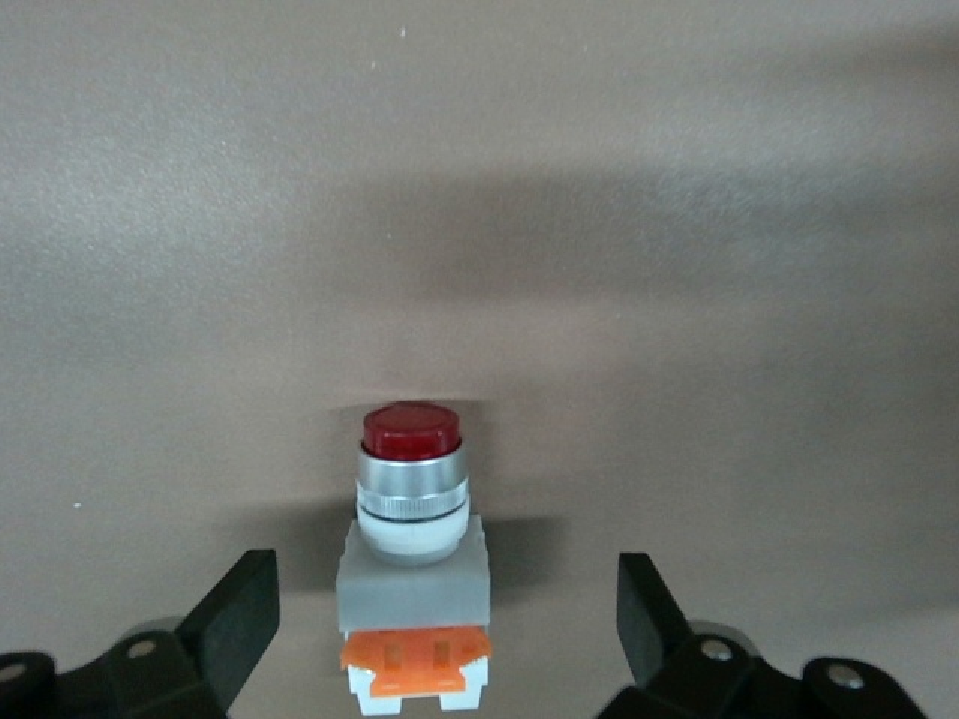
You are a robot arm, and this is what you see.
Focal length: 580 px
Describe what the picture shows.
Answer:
A push-button switch with a red cap, a silver ring and a grey and orange base stands on a plain greyish-brown surface between two black gripper fingers.
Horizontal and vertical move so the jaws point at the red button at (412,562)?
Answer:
0.7 cm left and 1.7 cm up to line up with the red button at (412,562).
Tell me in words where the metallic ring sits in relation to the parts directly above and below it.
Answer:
The metallic ring is under the red cap and on top of the white collar.
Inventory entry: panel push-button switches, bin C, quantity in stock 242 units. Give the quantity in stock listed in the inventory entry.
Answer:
The quantity in stock is 242 units.
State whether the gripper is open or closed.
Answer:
It is open.
